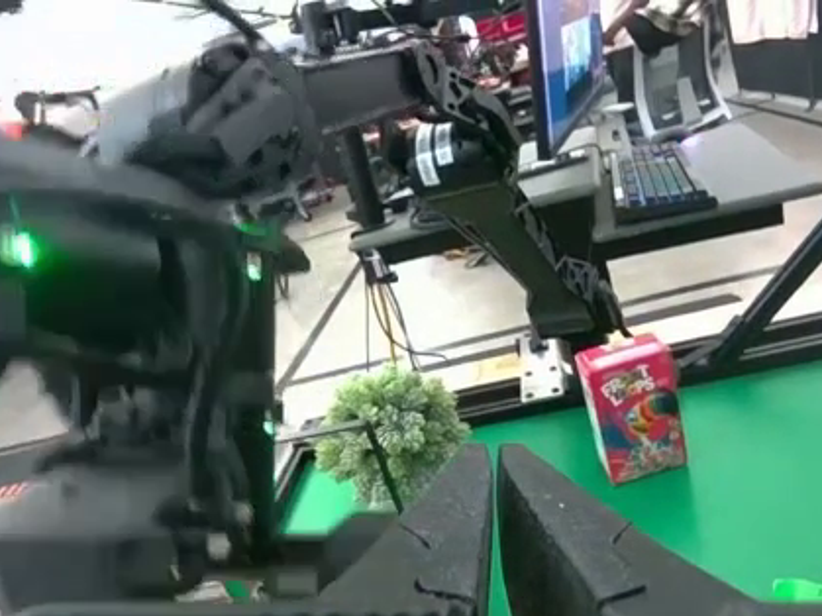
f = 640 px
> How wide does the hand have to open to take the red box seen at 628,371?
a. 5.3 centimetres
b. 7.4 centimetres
b
